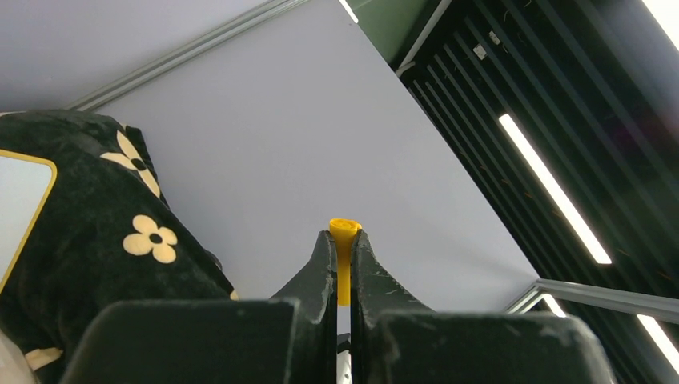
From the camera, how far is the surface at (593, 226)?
7.1 feet
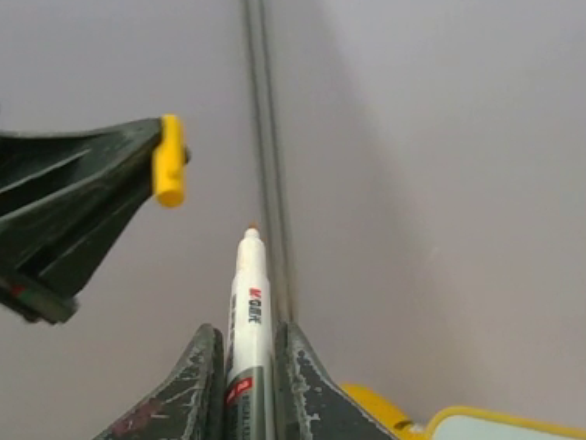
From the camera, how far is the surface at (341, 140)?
3.1 feet
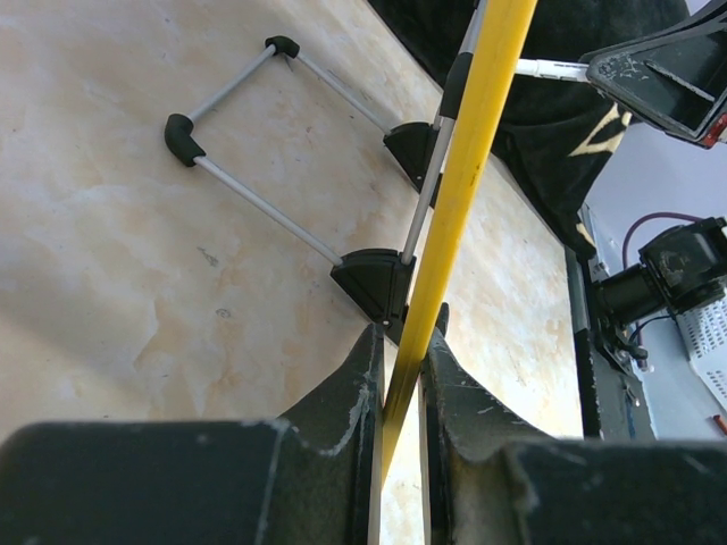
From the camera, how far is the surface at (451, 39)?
1.7 feet
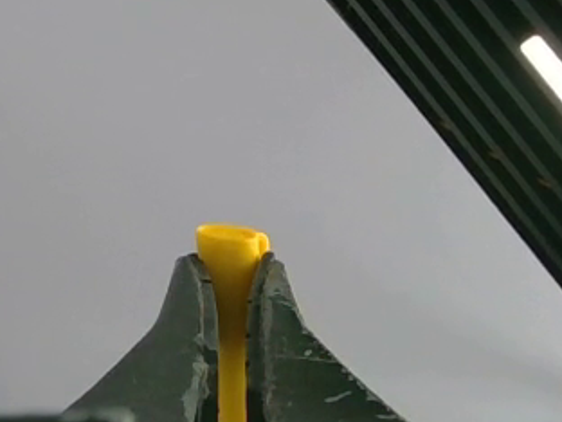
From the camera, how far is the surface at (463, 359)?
3.0 feet
